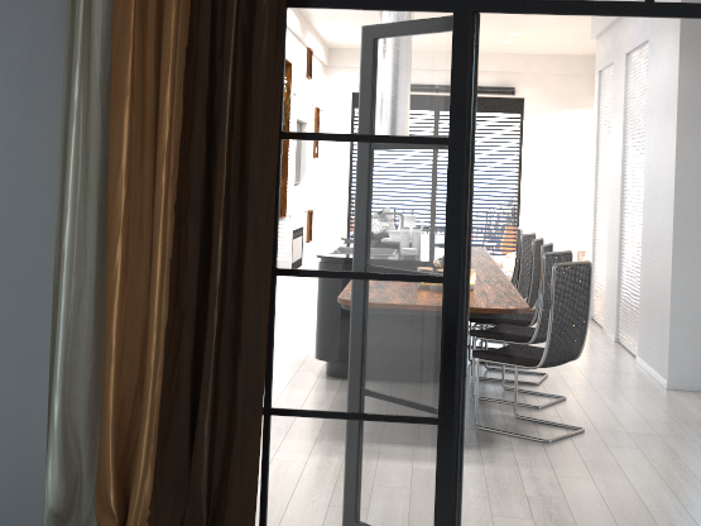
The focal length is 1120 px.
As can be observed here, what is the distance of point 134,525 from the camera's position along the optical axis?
3934 mm

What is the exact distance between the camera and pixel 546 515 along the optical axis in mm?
5106

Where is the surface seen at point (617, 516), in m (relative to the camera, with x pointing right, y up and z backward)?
(1.19, -1.12, -5.13)

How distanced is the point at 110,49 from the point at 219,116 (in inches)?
19.5

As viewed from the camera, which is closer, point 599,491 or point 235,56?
point 235,56

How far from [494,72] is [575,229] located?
8.52ft

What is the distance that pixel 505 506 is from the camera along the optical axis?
5215 millimetres

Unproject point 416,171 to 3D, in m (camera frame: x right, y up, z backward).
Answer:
(0.24, 0.34, -4.16)

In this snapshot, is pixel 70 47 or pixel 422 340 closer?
pixel 70 47

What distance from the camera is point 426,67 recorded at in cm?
413

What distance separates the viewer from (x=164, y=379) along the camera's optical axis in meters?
3.97

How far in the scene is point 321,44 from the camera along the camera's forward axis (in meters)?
4.15

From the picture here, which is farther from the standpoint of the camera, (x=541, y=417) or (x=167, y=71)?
(x=541, y=417)

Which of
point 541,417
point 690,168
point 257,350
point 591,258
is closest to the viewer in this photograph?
point 257,350

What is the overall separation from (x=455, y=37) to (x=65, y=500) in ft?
7.15

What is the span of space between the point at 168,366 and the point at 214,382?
190 millimetres

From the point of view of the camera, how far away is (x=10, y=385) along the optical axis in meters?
4.11

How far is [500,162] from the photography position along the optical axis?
16751 millimetres

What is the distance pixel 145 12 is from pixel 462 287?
1.52 metres

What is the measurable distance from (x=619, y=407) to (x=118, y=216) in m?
4.62

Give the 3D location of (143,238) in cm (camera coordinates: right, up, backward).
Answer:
(-73, 9, -395)

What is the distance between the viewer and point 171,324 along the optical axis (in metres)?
3.96

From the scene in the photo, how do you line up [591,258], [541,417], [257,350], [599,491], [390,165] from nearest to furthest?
[257,350] < [390,165] < [599,491] < [541,417] < [591,258]
